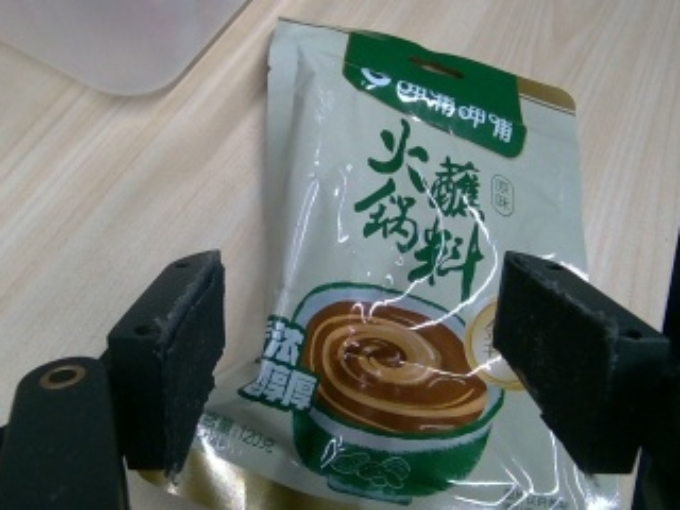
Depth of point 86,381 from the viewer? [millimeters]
Around 62mm.
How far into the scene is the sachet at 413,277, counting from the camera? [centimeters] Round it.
14cm from the camera.
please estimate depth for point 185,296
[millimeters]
Approximately 77mm.
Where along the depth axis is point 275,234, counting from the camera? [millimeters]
Around 141mm.
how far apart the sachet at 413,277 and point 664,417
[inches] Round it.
Close to 3in.
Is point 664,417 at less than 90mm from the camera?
yes
